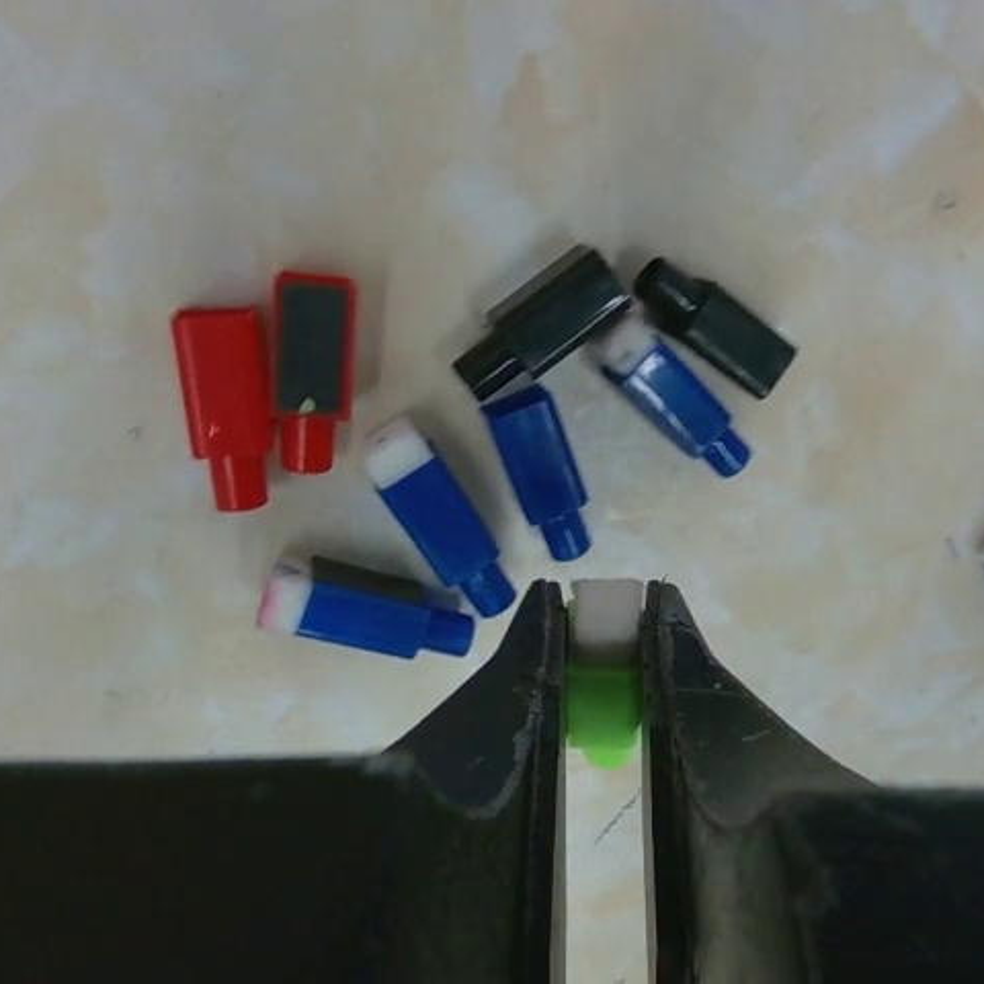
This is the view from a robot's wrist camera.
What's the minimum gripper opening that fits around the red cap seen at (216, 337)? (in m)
0.013 metres
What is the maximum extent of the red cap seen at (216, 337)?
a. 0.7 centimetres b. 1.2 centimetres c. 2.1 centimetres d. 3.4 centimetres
d
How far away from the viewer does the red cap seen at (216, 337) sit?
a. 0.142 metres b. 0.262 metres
a
